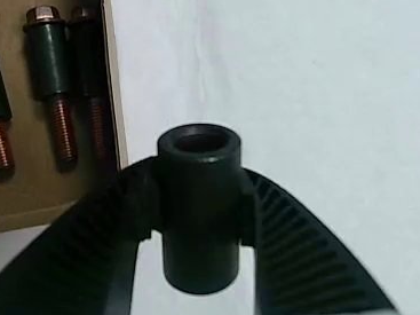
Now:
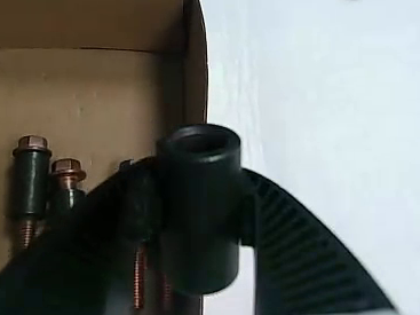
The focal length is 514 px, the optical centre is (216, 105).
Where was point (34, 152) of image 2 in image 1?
out of view
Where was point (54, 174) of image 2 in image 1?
out of view
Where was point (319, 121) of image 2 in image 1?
out of view
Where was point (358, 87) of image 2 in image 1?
out of view
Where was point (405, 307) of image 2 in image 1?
[350, 119]
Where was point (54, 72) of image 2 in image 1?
out of view
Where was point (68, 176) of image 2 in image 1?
out of view
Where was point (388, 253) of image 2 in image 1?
[331, 68]
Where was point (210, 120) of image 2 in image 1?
out of view
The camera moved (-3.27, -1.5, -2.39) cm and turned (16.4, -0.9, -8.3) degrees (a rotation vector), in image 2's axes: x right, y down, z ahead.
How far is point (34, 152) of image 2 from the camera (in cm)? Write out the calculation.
In image 1: out of view, so can't triangulate
Depth ≈ 27.0 cm
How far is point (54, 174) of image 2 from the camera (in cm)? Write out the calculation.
In image 1: out of view, so can't triangulate
Depth ≈ 26.6 cm
